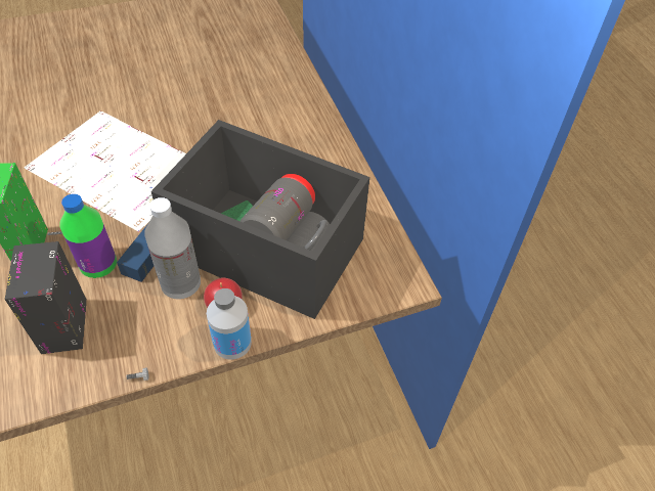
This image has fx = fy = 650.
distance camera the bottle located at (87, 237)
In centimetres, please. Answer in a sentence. It's about 108 cm away.
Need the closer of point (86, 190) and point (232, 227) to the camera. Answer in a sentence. Point (232, 227) is closer to the camera.
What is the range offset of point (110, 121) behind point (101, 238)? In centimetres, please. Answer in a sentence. It's 31 cm farther away.
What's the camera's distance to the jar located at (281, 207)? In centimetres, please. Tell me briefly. Roughly 108 cm from the viewpoint.
